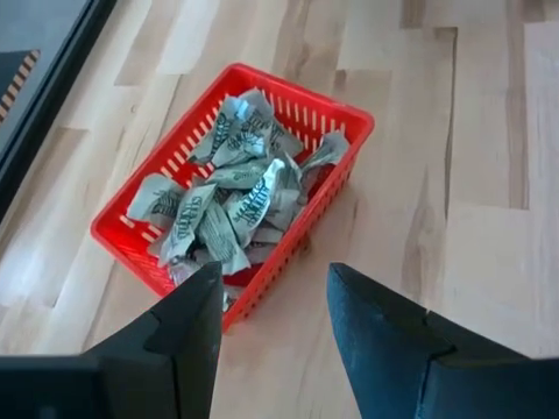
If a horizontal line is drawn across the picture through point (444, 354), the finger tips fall above it.
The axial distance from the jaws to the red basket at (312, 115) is 15.2 cm.
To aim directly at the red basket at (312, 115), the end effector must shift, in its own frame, up.
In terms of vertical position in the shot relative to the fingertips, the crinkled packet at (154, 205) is further up.
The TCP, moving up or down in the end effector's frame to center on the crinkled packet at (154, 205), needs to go 2.2 cm down.
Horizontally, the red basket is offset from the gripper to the right.
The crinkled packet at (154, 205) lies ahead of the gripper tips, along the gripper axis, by 12.9 cm.
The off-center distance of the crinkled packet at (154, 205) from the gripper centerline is 6.6 cm to the left.
